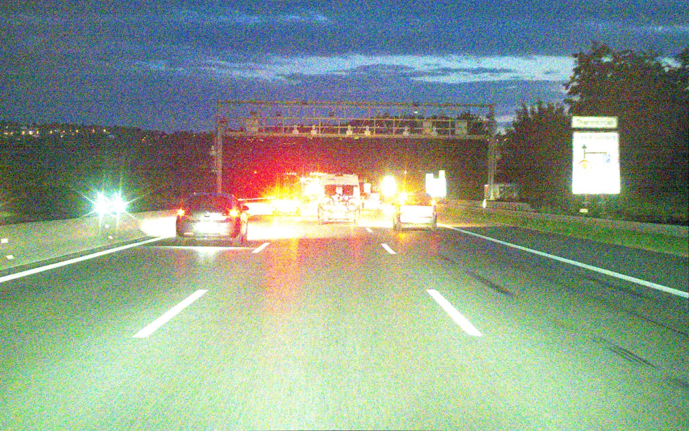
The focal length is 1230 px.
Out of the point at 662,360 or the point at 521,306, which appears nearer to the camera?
the point at 662,360

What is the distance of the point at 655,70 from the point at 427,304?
45.4 m

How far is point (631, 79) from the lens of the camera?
193 feet

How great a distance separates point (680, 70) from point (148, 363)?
52096 millimetres

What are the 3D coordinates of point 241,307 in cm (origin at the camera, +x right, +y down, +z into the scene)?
(-130, 123, 1589)

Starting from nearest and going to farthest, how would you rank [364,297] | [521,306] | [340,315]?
[340,315] → [521,306] → [364,297]

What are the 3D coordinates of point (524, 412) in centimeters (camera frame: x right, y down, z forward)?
(127, 139, 854)

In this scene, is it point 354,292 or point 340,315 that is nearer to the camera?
point 340,315

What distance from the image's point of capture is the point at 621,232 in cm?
4102

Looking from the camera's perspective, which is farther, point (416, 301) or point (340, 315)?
point (416, 301)

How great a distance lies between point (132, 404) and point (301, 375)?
1751mm

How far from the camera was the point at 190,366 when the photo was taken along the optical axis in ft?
34.7

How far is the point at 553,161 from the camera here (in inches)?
3088

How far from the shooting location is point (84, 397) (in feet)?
29.3

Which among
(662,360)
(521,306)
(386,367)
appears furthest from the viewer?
(521,306)

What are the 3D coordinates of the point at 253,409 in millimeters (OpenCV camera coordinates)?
(-614, 1367, 8550)

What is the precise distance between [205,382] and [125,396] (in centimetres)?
89

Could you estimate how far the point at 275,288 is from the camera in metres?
18.8

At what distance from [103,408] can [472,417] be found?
2.55 meters

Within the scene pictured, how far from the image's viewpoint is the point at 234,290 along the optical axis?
18.7 metres

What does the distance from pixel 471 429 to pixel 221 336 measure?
5442 millimetres

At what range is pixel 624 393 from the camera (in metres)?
9.41

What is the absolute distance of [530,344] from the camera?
12355mm
